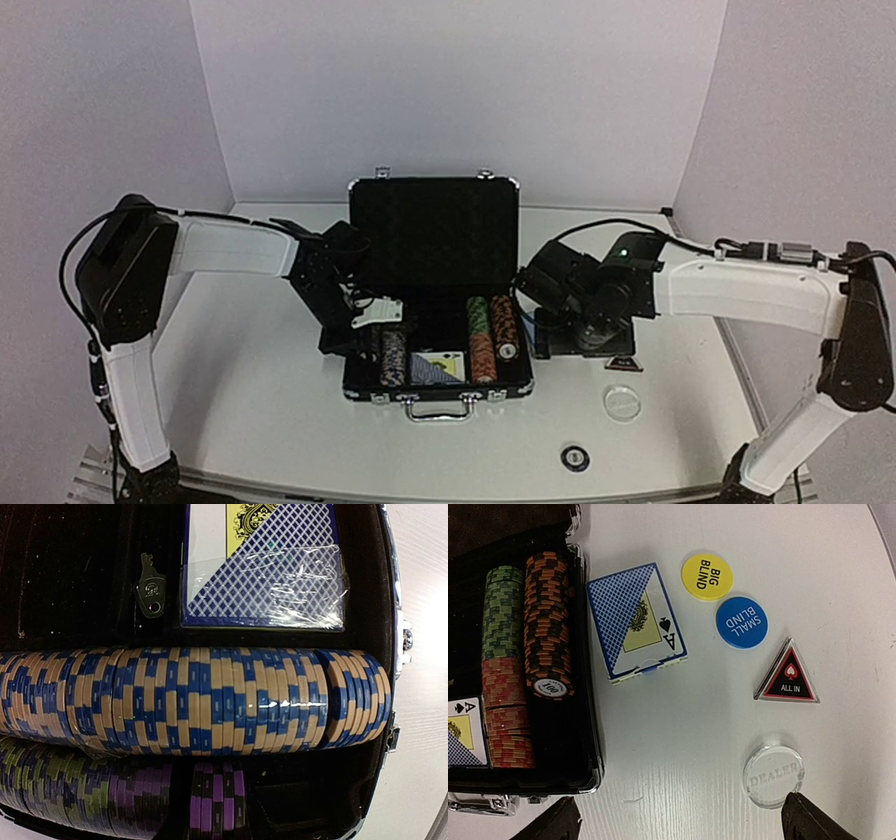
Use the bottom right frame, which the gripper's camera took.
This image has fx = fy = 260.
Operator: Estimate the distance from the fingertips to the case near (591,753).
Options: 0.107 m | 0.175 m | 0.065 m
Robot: 0.107 m
